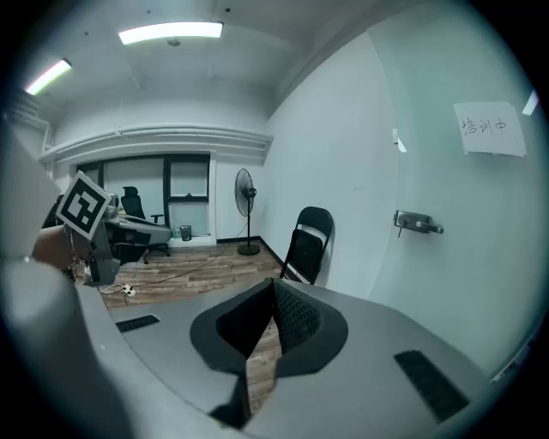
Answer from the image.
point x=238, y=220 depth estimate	8 feet.
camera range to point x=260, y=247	8 feet.
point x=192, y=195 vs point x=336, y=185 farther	Point x=192, y=195.
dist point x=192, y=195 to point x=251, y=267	6 feet.
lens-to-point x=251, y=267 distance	6 feet.
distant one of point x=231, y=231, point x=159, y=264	Point x=231, y=231.
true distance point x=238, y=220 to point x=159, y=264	5 feet.
